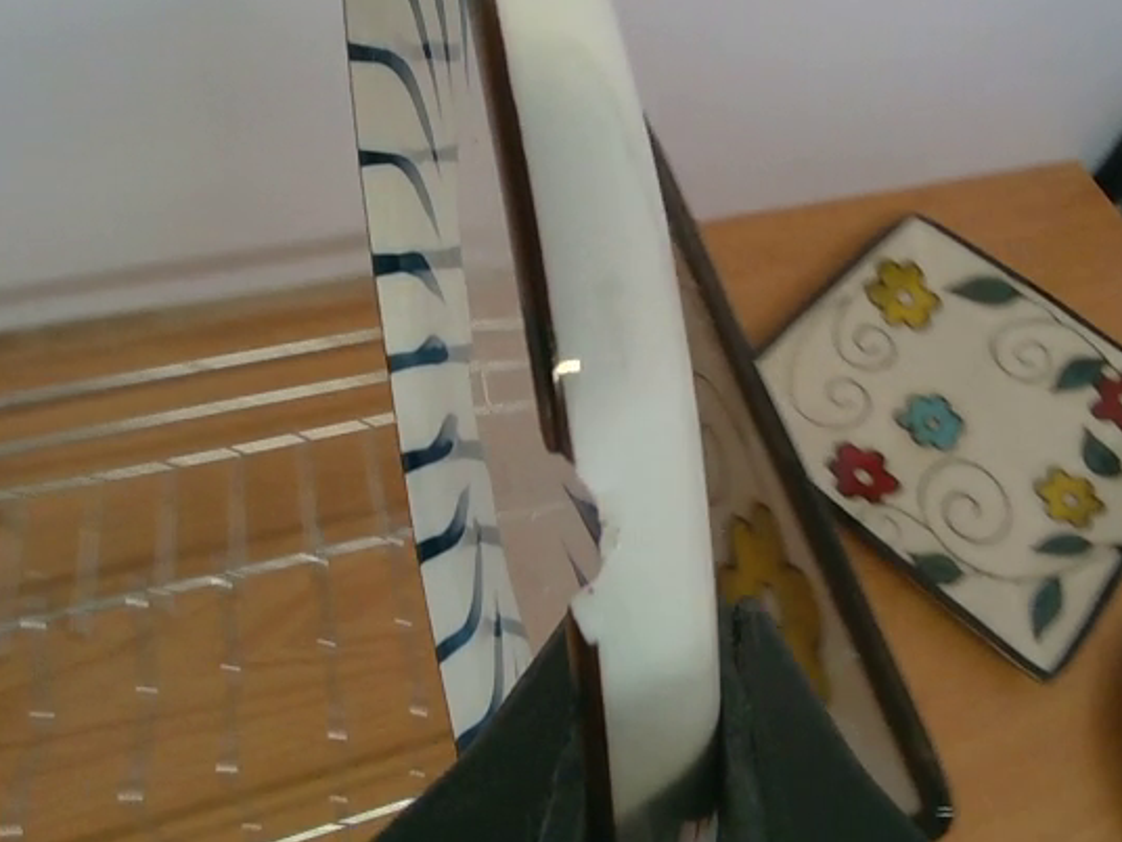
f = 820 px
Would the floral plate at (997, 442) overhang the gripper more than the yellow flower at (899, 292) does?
yes
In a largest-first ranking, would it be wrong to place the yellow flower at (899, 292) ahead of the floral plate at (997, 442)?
yes
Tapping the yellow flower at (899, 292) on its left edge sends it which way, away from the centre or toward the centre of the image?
away from the centre
